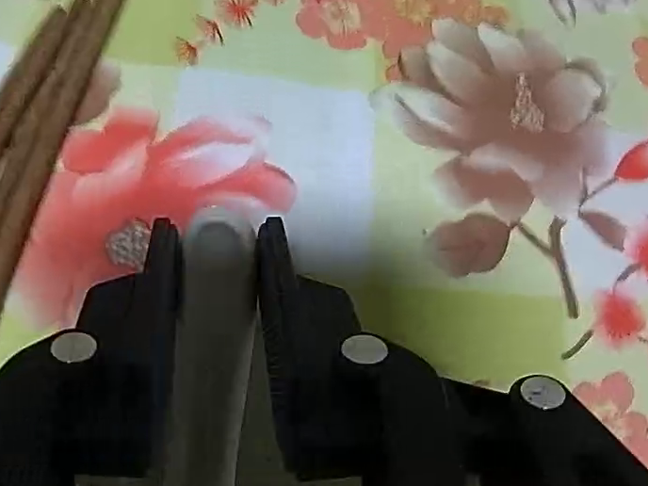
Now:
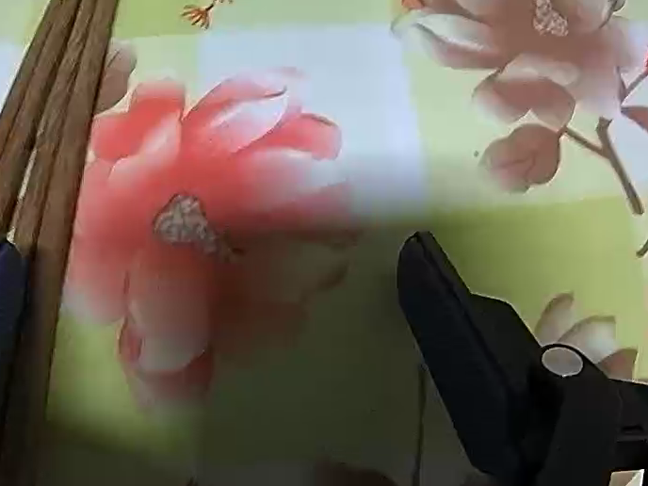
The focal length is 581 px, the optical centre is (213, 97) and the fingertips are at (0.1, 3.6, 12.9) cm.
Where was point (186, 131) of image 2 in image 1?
[153, 160]
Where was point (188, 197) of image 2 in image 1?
[142, 223]
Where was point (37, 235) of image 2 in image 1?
out of view
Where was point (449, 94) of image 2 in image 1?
[410, 170]
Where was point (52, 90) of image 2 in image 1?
[35, 97]
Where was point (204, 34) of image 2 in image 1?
[188, 69]
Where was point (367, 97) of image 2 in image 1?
[330, 159]
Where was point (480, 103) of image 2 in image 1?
[439, 184]
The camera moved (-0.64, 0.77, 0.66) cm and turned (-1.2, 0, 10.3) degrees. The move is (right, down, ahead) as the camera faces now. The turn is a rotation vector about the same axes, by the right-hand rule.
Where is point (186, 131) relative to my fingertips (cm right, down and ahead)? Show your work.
Same point in image 1: (153, 160)
Lens distortion: small
Corrected for the turn = (153, 160) rotated by (1.2, 0, -10.3) degrees = (164, 157)
Parallax in y = 157 - 131 = 26 px
Pixels from centre = 157 - 97 = 60 px
Depth = (focal length * move down - pixels from centre * move ahead) / parallax = (581 * 0.77 - 60 * 0.66) / 26 = (447.37 - 39.6) / 26 = 407.77 / 26 = 15.7 cm
Right of the camera = (x - centre x) * depth / focal length = (186 - 213) * 15.7 / 581 = -0.7 cm
Down from the camera = (y - centre y) * depth / focal length = (131 - 97) * 15.7 / 581 = 0.9 cm
From the fingertips = (right, down, depth) - fingertips = (-0.7, 0.9, 15.7) - (0.1, 3.6, 12.9) = (-0.8, -2.7, 2.8) cm
Between the fingers? no
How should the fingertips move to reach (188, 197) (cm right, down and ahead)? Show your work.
Same point in image 1: (142, 223)
Lens distortion: too large to triangulate
Estimated depth ≈ 14.0 cm
Right of the camera = (x - centre x) * depth / focal length = (188 - 213) * 14.0 / 581 = -0.6 cm
Down from the camera = (y - centre y) * depth / focal length = (197 - 97) * 14.0 / 581 = 2.4 cm
From the fingertips = (right, down, depth) - fingertips = (-0.6, 2.4, 14.0) - (0.1, 3.6, 12.9) = (-0.7, -1.2, 1.1) cm
Between the fingers? maybe
